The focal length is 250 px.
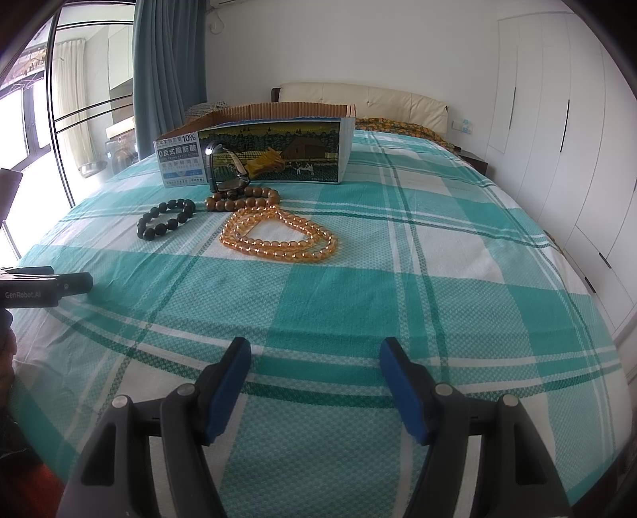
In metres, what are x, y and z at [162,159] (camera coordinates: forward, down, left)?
(0.287, -0.175, 0.229)

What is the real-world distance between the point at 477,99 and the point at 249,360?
3.066 m

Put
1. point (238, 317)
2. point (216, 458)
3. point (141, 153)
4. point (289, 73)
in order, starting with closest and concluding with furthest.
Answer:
point (216, 458), point (238, 317), point (141, 153), point (289, 73)

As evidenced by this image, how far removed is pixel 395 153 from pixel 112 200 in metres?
0.555

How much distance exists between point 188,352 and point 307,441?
80mm

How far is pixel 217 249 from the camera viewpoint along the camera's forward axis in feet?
0.629

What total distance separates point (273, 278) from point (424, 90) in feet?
8.888

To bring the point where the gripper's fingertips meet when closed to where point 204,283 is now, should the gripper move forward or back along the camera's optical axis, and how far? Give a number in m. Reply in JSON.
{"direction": "forward", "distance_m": 0.032}

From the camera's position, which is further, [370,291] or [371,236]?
[371,236]

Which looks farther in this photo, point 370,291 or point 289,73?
point 289,73

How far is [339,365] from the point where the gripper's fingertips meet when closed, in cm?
1.9

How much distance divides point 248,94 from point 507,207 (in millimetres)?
2699

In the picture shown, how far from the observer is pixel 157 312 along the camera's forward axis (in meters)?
0.140

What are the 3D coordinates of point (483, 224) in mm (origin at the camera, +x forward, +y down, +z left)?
(234, -61, -200)

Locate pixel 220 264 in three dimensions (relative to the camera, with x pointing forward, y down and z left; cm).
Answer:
(17.7, -0.8, 7.1)

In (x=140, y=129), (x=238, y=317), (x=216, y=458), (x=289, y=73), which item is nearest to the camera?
(x=216, y=458)

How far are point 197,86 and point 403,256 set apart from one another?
9.736 ft

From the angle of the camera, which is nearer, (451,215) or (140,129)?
(451,215)

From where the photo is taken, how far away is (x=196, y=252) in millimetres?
189

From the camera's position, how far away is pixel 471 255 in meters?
0.188

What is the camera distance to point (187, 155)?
28.1 cm

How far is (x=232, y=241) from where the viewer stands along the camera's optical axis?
191 mm

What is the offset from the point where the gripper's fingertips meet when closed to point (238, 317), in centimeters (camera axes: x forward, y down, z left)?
(1.1, -1.1, 4.6)

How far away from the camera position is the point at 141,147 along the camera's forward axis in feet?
4.330

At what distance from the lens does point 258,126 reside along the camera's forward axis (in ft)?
0.818

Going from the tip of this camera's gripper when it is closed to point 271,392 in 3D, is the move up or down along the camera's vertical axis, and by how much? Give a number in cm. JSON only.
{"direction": "down", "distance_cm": 1.9}

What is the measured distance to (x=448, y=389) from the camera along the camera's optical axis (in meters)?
0.069
